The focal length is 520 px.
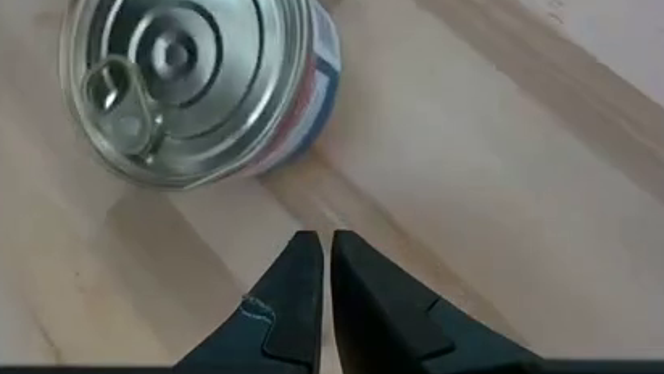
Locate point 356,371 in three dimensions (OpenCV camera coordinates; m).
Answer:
(0.004, 0.030, 0.086)

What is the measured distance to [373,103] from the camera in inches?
6.86

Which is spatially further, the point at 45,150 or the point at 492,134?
the point at 45,150

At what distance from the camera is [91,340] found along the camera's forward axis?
211 mm

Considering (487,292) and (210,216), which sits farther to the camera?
(210,216)

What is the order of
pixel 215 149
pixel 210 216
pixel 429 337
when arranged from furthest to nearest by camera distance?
1. pixel 210 216
2. pixel 215 149
3. pixel 429 337

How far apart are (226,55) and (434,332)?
106 millimetres

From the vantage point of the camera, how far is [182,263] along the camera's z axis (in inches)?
7.77

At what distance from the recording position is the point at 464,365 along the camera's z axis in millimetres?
60

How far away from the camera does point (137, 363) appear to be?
204mm

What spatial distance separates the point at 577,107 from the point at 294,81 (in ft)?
0.269

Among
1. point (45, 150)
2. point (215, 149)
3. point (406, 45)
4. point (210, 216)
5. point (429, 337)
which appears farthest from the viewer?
point (45, 150)

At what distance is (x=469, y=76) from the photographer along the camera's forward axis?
0.542 feet

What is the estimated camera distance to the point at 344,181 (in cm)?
17.8

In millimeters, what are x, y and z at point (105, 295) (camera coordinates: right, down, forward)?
(-93, 45, 209)

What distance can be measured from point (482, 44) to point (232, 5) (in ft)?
0.251

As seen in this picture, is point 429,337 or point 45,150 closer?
point 429,337

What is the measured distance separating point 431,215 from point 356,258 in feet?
0.270

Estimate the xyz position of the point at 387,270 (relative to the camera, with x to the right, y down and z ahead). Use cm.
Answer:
(0.9, 1.3, 8.7)

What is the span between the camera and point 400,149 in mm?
172

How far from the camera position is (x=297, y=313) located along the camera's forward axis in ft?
0.231

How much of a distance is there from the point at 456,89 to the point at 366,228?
5.2 cm

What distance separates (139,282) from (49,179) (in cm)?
6.3
